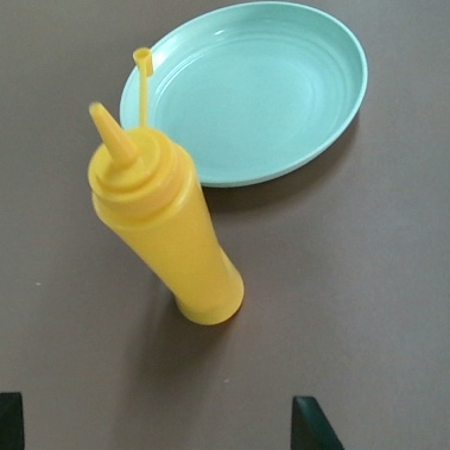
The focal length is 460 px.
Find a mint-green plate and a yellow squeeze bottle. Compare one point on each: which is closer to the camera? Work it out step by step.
Mint-green plate: pixel (254, 89), depth ~ 38.7 cm
Yellow squeeze bottle: pixel (162, 232), depth ~ 19.5 cm
Compare the depths: 19.5 < 38.7
Answer: yellow squeeze bottle
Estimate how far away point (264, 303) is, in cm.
29.9
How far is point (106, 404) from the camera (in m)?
0.293
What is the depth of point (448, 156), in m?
0.318
